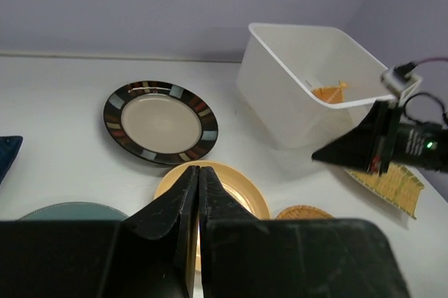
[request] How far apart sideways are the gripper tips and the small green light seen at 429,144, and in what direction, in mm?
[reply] right: 272 millimeters
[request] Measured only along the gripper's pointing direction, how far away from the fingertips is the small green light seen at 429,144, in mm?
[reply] 134 millimeters
